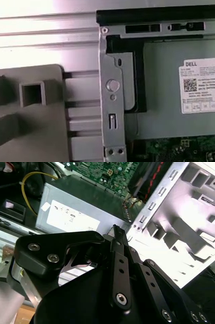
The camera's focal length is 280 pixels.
Query: How far back from the lens is the spot at (82, 148)? I need it in centimetres. Return JSON.
Result: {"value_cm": 39.4}
Query: In this picture, how far from the camera is the spot at (105, 144)? I need it in centimetres. Return JSON.
Result: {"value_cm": 21.4}
Query: In this picture, how far from the camera is the spot at (121, 123)? I need it in centimetres. Return JSON.
Result: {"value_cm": 21.2}
